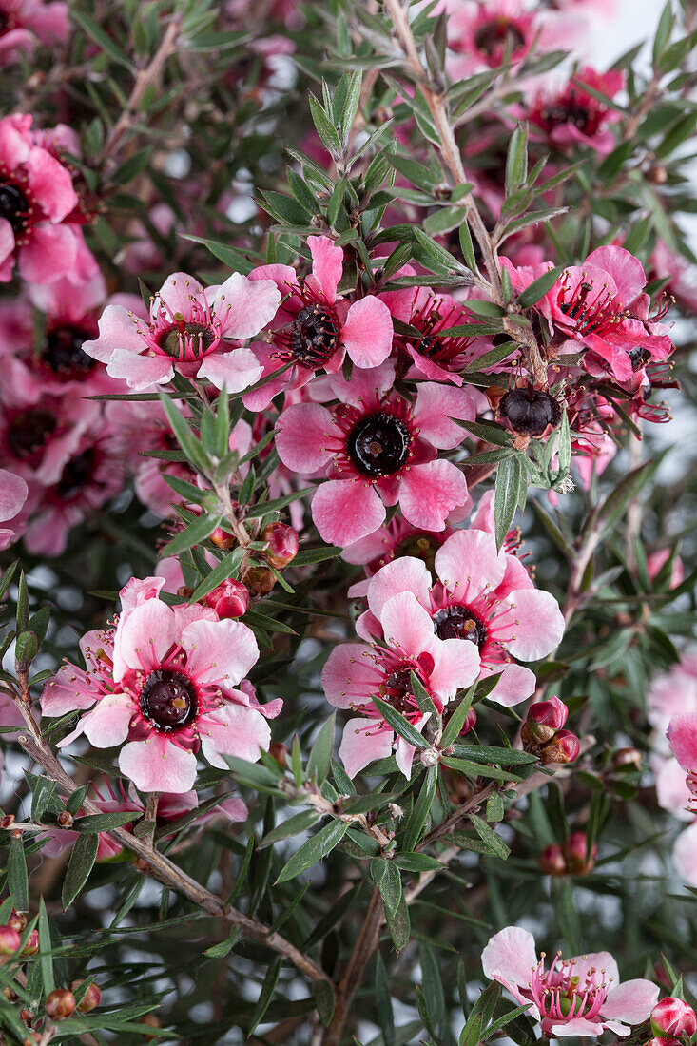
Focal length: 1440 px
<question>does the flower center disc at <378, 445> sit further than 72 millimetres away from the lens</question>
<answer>yep</answer>
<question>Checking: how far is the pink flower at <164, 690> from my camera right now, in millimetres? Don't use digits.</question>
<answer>one hundred fifty millimetres</answer>
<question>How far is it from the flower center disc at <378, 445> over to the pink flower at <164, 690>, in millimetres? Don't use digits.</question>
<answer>thirty-six millimetres</answer>
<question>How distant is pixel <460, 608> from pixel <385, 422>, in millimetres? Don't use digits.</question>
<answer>twenty-two millimetres</answer>
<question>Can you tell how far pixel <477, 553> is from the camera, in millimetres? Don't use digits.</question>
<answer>one hundred fifty-two millimetres</answer>
